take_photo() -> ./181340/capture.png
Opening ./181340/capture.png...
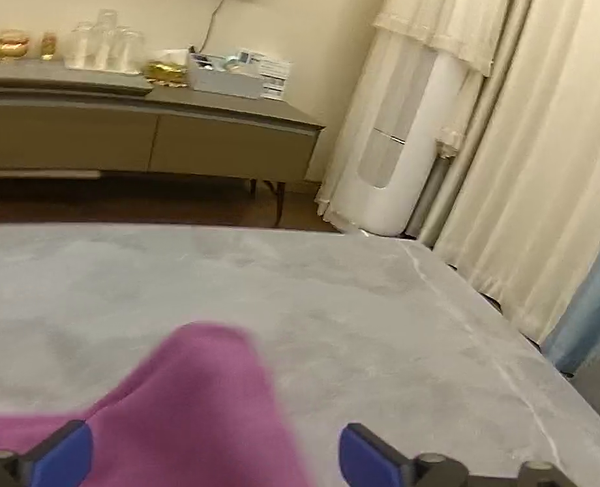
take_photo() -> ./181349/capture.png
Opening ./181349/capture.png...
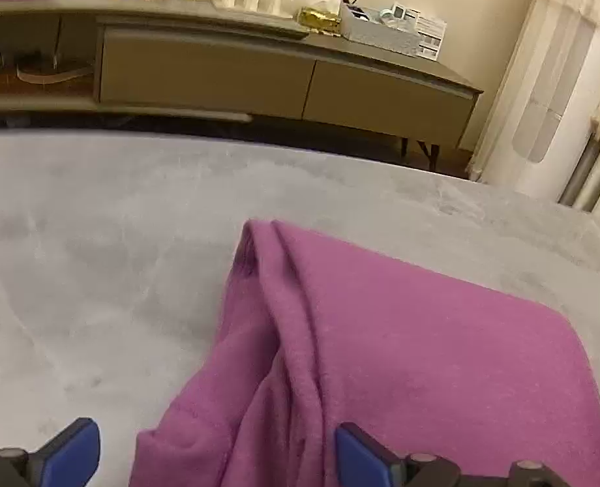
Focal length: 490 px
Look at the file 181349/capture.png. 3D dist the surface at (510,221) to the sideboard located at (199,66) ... 96 centimetres.
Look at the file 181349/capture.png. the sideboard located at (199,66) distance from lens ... 120 centimetres.
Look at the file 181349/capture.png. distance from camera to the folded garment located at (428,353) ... 19 centimetres.
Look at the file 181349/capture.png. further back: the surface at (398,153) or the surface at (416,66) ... The surface at (398,153).
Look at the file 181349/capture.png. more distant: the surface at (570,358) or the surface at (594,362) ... The surface at (594,362).
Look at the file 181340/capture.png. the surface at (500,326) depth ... 62 centimetres.
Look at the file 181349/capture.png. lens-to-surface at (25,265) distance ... 24 centimetres.
